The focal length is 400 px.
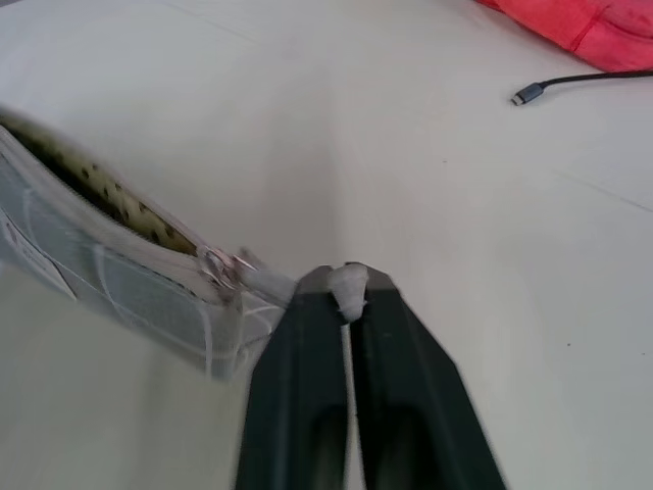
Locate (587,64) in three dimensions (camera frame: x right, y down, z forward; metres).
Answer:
(0.233, -0.158, 0.345)

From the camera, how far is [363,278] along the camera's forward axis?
3.16 inches

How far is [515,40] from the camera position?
38.1cm

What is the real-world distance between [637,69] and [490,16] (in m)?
0.16

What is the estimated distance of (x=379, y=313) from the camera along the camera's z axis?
0.07 meters

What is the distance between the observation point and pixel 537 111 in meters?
0.31

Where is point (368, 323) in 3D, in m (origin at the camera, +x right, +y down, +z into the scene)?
(0.008, 0.014, 0.071)

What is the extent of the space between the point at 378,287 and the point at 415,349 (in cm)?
1.7

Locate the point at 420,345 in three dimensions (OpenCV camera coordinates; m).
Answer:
(0.017, 0.017, 0.068)

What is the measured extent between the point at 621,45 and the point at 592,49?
2.0 centimetres

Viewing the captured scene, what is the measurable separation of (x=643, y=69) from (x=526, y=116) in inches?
4.66

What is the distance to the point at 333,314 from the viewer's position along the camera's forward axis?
7.2cm

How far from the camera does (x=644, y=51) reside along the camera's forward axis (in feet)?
1.06

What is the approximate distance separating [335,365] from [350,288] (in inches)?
0.73

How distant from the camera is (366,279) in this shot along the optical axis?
8.1 cm

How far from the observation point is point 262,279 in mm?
88

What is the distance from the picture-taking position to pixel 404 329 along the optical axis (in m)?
0.07
